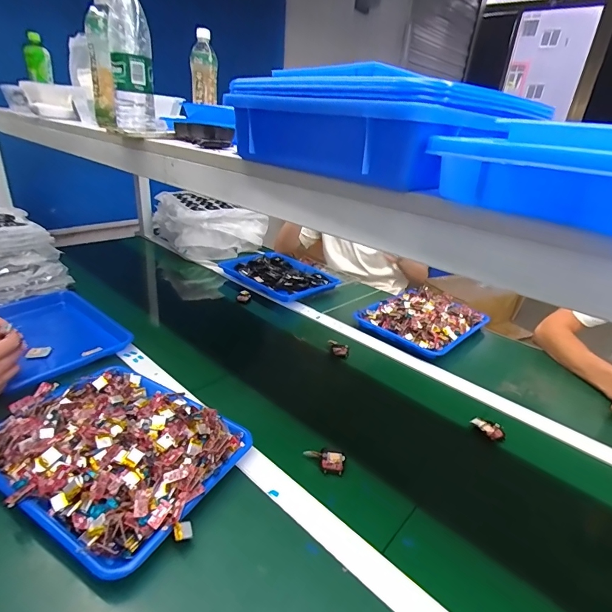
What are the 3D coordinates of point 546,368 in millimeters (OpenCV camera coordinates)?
(534, 140, 861)

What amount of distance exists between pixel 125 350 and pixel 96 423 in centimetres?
24.4

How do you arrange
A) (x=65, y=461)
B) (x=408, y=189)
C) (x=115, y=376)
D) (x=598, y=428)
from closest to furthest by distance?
(x=408, y=189), (x=65, y=461), (x=115, y=376), (x=598, y=428)

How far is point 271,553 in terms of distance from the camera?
45.0 cm

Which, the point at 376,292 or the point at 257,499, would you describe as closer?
the point at 257,499

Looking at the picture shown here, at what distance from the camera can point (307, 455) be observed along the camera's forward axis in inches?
22.83

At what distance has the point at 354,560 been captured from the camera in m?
0.45

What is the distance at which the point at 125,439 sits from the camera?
1.716 feet

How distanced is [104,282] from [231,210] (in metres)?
0.49

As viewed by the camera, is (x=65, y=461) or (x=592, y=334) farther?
(x=592, y=334)

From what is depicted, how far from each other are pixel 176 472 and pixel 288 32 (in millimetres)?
2489

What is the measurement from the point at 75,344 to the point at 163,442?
2.132 ft

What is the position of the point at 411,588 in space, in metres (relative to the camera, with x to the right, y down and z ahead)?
(0.119, 0.319, 0.438)

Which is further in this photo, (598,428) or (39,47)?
(39,47)

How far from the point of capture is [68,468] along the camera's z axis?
1.597ft

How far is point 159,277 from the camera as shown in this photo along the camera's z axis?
1.45 meters

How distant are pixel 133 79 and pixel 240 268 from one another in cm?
59.6

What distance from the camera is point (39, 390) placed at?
60.6cm

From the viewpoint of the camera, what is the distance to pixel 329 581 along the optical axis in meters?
0.43

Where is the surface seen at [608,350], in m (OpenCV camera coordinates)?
(0.731, 0.108, 0.937)

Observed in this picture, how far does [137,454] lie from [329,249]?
0.98 metres

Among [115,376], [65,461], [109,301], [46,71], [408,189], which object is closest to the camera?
[408,189]

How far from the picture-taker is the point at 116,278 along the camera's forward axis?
1346mm
